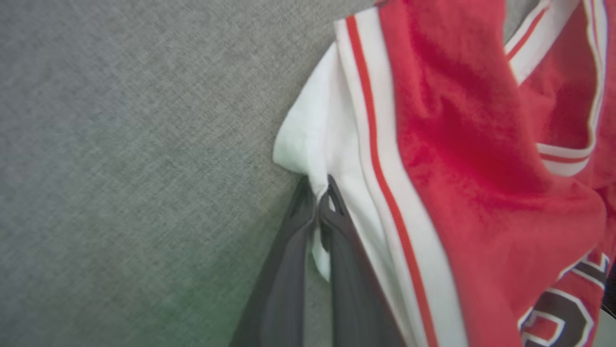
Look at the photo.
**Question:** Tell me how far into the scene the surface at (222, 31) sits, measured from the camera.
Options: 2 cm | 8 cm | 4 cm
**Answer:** 8 cm

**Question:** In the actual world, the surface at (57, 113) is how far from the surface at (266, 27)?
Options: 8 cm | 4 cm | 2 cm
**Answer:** 8 cm

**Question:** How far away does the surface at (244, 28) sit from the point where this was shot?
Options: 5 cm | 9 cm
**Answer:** 9 cm

